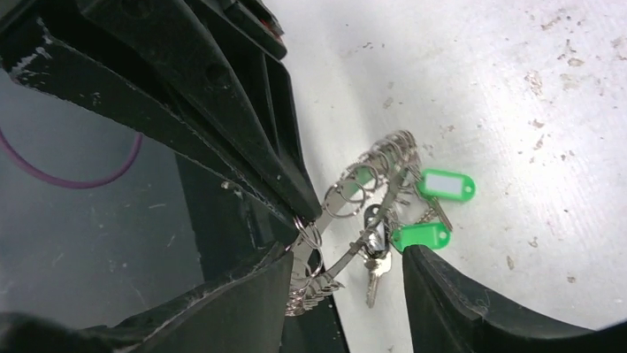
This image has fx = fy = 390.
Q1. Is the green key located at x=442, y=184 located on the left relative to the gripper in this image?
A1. nope

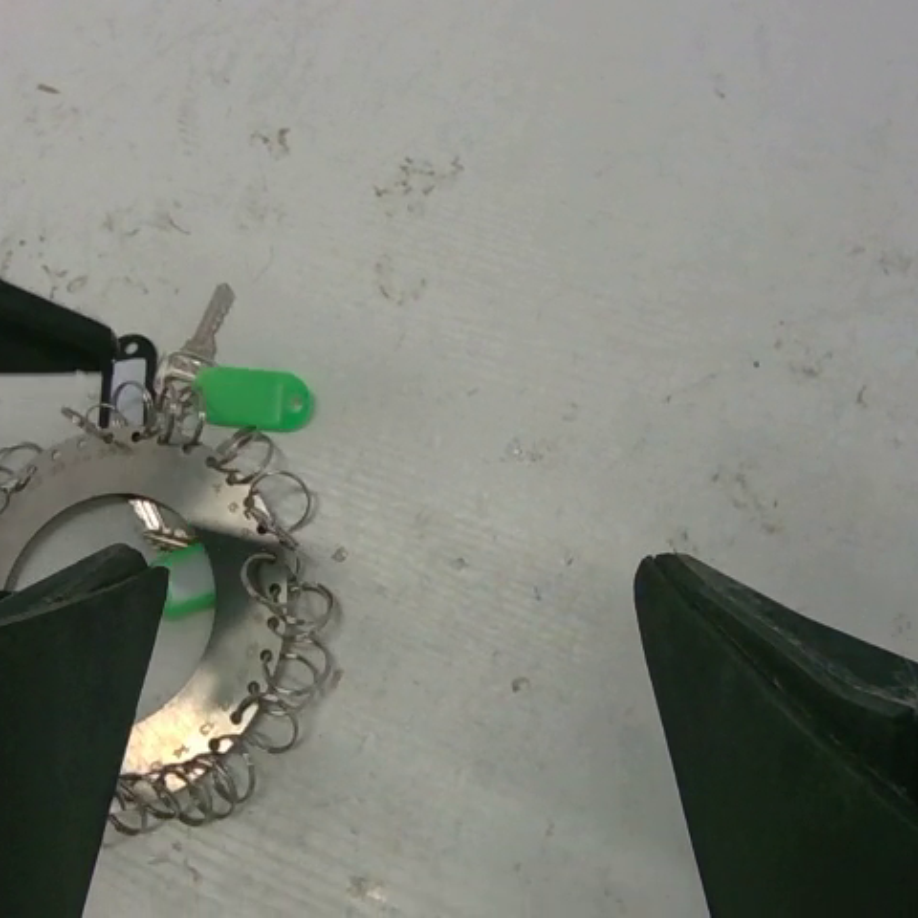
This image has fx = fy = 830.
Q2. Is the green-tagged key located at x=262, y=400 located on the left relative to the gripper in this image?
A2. yep

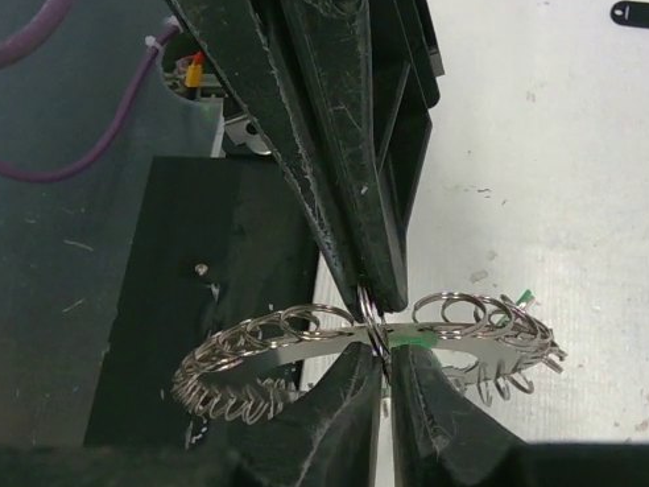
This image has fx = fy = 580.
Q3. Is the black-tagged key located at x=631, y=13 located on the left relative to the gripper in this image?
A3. nope

